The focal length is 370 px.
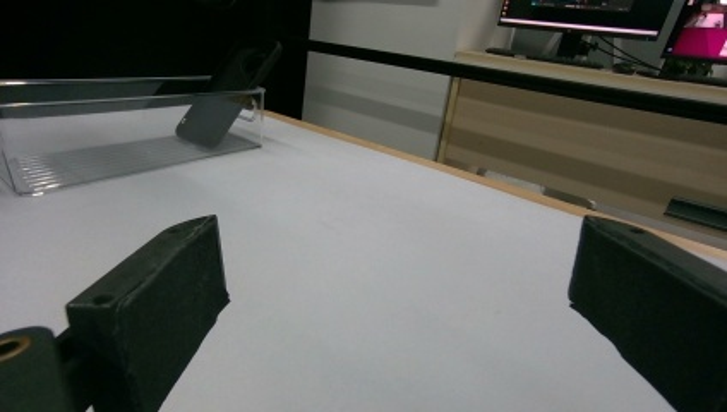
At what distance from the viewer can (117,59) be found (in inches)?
44.20

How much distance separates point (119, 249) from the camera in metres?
0.250

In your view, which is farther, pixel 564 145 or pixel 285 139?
pixel 564 145

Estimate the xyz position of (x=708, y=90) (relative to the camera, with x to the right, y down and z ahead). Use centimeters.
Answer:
(95.9, -32.0, 102.8)

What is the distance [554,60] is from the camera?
4.720 ft

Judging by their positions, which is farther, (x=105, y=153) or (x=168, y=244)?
(x=105, y=153)

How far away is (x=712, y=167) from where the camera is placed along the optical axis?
1089 millimetres

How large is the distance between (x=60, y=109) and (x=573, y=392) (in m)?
0.409

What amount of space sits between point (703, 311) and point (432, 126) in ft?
5.038

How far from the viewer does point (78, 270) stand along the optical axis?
22.7 cm

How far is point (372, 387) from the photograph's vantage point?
0.177 m

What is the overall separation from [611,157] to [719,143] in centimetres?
25.9

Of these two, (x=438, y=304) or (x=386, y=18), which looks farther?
(x=386, y=18)

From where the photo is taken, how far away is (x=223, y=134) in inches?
17.19

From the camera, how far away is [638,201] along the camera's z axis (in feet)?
4.030

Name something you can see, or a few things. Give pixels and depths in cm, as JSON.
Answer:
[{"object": "case", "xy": [218, 107], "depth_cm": 41.9}, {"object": "tray", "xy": [86, 158], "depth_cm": 32.9}]

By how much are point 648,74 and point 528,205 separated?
48.49 inches

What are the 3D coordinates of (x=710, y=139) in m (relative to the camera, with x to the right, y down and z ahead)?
(1.008, -0.190, 1.073)
